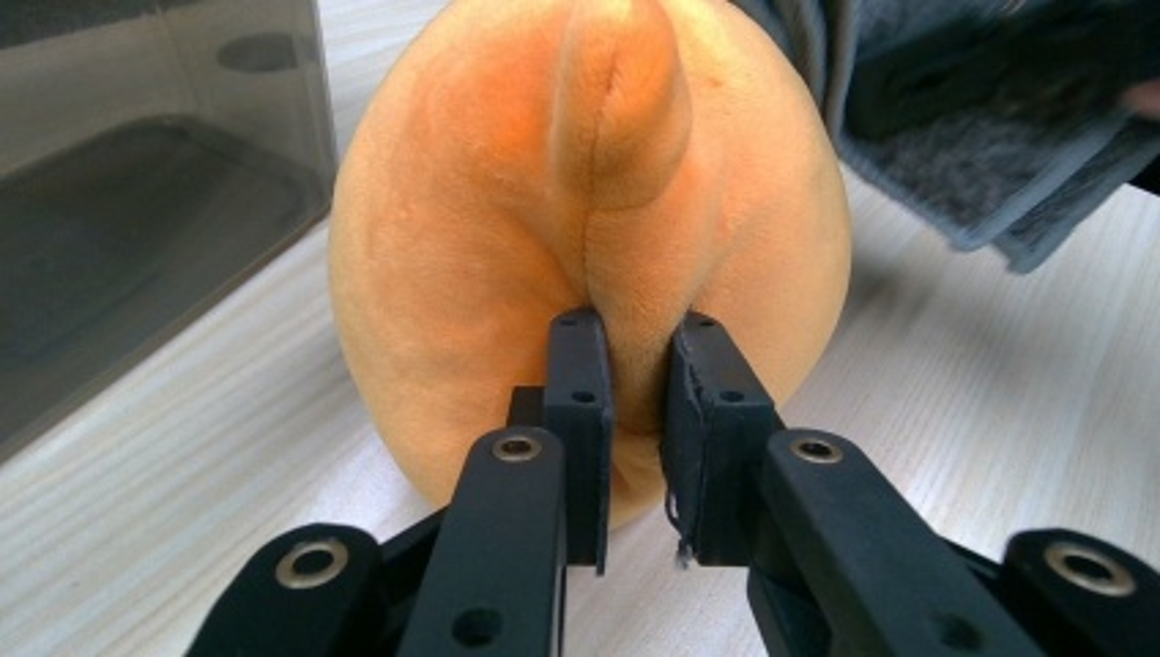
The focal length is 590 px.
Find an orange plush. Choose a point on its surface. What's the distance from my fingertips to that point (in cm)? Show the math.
Where the fingertips would meet: pixel (633, 362), depth: about 11.2 cm
Orange plush: pixel (589, 165), depth: about 8.5 cm
Forward = object depth - fingertip depth = 8.5 - 11.2 = -2.7 cm
Right of the fingertips: about -0.9 cm
Down from the fingertips: about -3.0 cm
Distance = sqrt(forward^2 + right^2 + down^2) = sqrt((-2.7)^2 + (-0.9)^2 + (-3.0)^2) = 4.1 cm
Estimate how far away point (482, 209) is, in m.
0.094
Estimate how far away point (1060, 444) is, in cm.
19.9
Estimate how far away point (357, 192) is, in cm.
10.2
